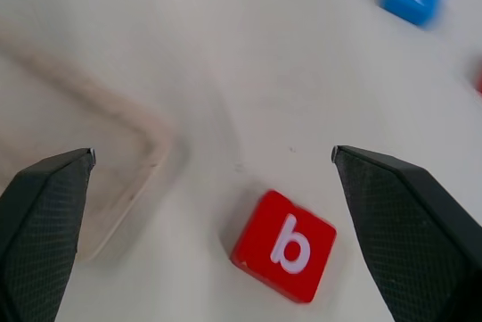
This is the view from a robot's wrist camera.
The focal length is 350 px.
How wide is the red block at pixel column 283, row 247 from the gripper's point of view in cm? Roughly is fine. Number only.
Answer:
3
Need depth of the red block at pixel column 283, row 247 from the camera. Use cm. Roughly is fine. Number only.
Answer:
13
